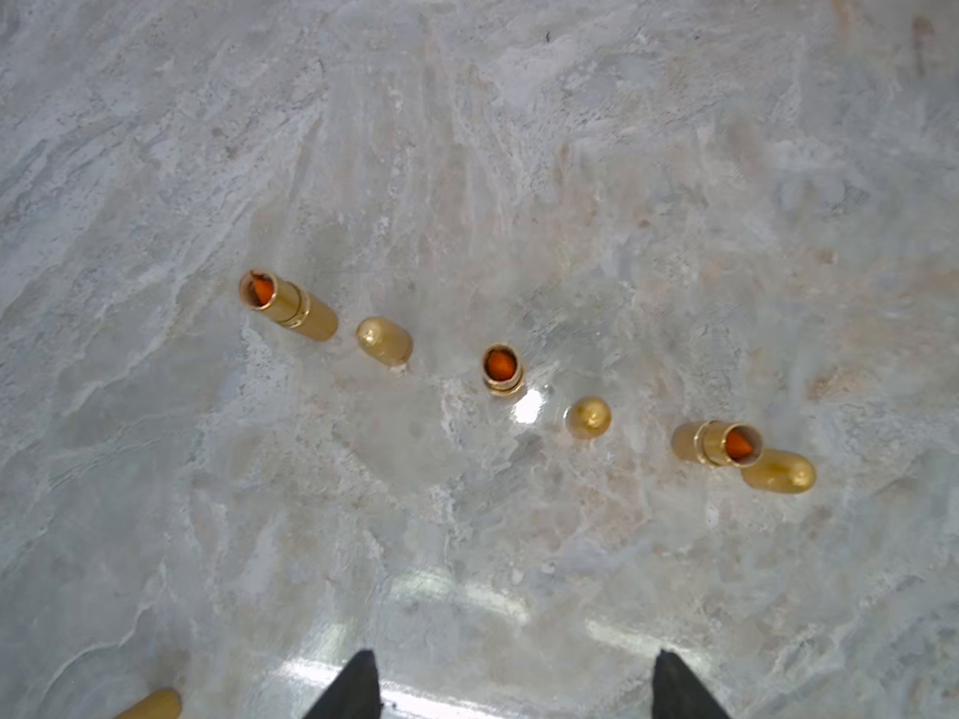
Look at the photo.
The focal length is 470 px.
Q: Estimate how much forward motion is left before the fingertips draw level with the lipstick at (x=715, y=442). (in cm) Reply in plain English.
A: It's 10.3 centimetres.
Q: Is the lipstick at (x=715, y=442) rightward of where the gripper currently is?
A: yes
